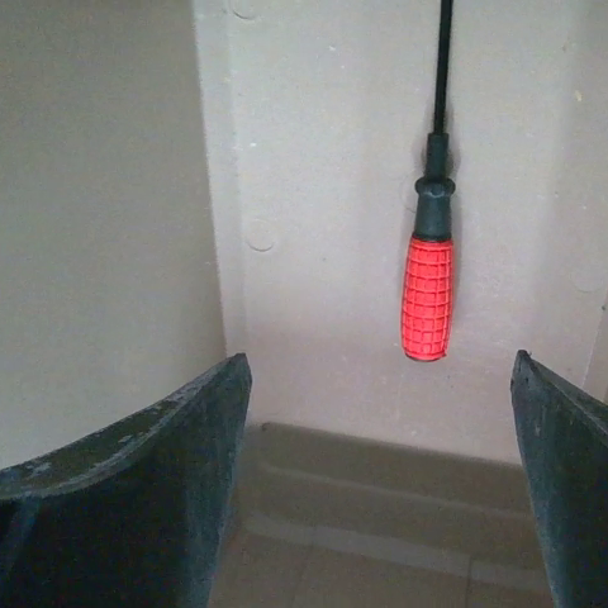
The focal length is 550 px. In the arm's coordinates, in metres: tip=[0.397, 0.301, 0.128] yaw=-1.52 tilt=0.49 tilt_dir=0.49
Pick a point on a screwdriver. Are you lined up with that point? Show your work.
Screwdriver: pixel (431, 265)
Where the gripper would land: (426, 251)
Offset right in the image ~ 0.003 m
Offset up in the image ~ -0.006 m
Image right, in the arm's axes = (cos(yaw), sin(yaw)) = (cos(-1.52), sin(-1.52)) = (0.051, -0.999)
Image up, in the arm's axes = (-sin(yaw), cos(yaw)) = (0.999, 0.051)
Move = offset right * image right + offset up * image up = 0.003 * (0.051, -0.999) + (-0.006) * (0.999, 0.051) = (-0.006, -0.003) m
Goal = tip + move = (0.397, 0.301) + (-0.006, -0.003) = (0.391, 0.298) m
Length of the move = sqrt((-0.006)**2 + (-0.003)**2) = 0.007 m
Lined up (within 0.02 m)? 0.007 < 0.02, so yes
